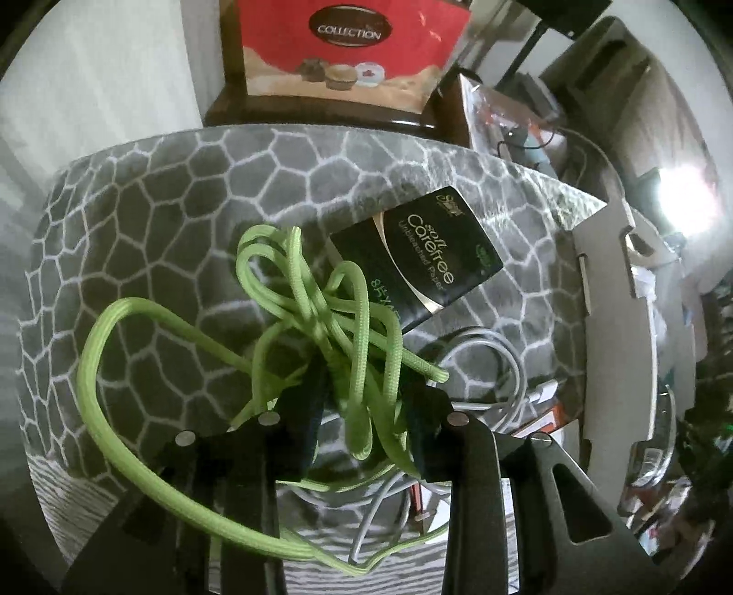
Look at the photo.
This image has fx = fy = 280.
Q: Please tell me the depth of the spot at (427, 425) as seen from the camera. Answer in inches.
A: 3.1
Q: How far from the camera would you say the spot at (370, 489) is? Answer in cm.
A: 11.5
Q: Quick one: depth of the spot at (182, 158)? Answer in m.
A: 0.139
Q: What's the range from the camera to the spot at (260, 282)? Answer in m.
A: 0.132
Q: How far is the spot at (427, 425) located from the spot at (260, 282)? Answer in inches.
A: 3.9
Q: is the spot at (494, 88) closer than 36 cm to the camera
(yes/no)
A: no
